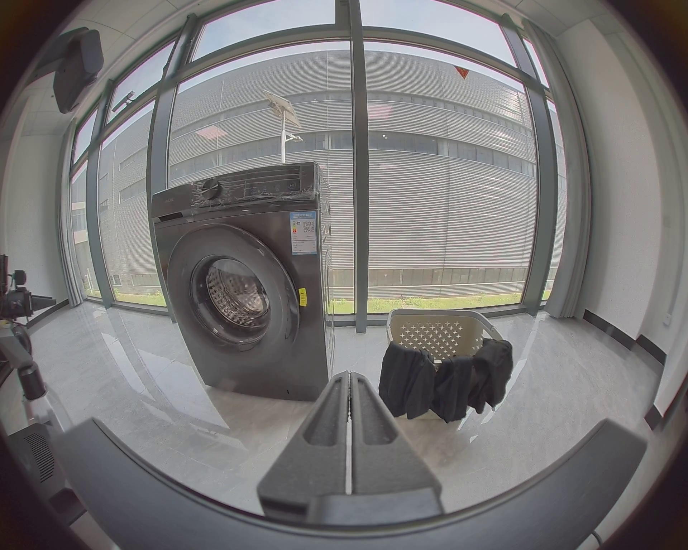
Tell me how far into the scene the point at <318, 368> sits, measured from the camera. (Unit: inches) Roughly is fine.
~23 inches
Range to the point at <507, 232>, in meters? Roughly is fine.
~1.09 meters
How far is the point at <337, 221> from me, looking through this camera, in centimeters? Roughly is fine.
~107 centimeters
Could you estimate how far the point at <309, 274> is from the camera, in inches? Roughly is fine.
~19 inches
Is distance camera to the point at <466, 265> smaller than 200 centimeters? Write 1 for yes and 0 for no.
1
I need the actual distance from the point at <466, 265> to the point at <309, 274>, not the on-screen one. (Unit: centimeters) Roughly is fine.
~117 centimeters
